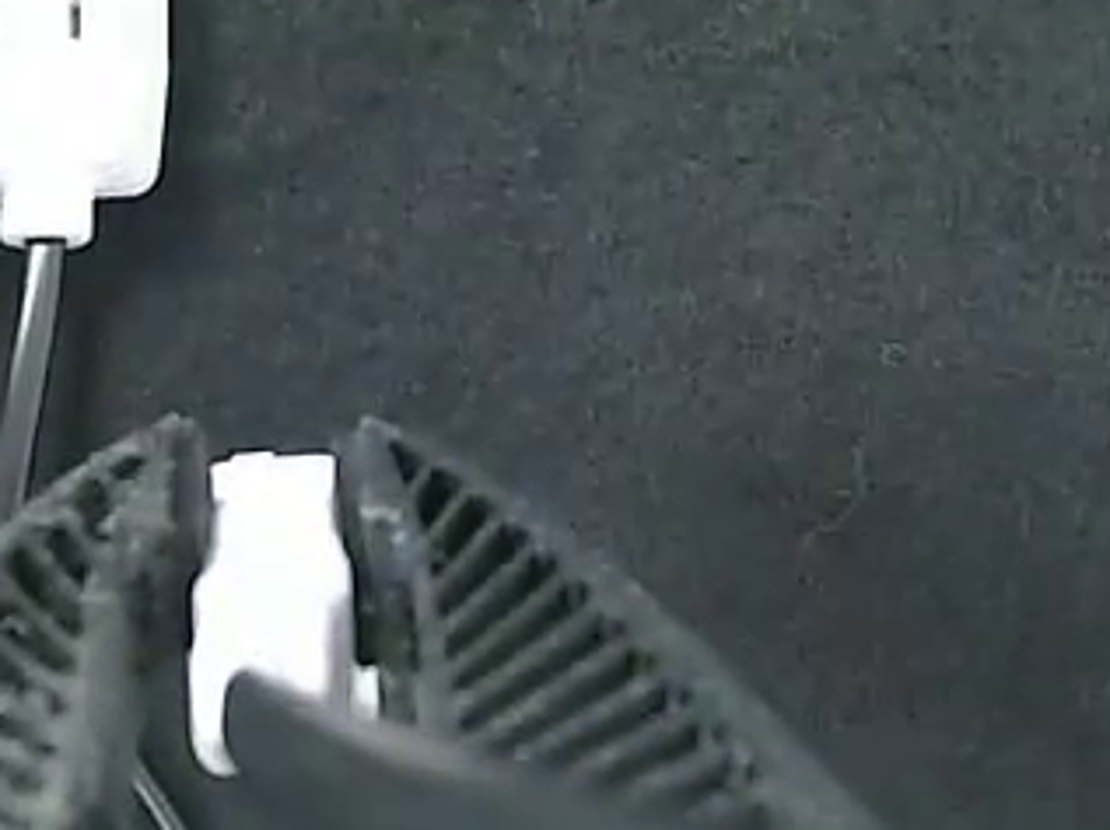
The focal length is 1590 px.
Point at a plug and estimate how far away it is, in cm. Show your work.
Position in the image: (271, 604)
Opposite edges: (194, 614), (351, 614)
Size in the image = 351 - 194 = 157 px
Actual size ≈ 1.2 cm
Depth = focal length × actual size / size in the image = 1590 × 1.2 / 157 = 12.2 cm
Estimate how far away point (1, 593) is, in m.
0.11
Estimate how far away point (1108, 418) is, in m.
0.20
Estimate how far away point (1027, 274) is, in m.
0.20
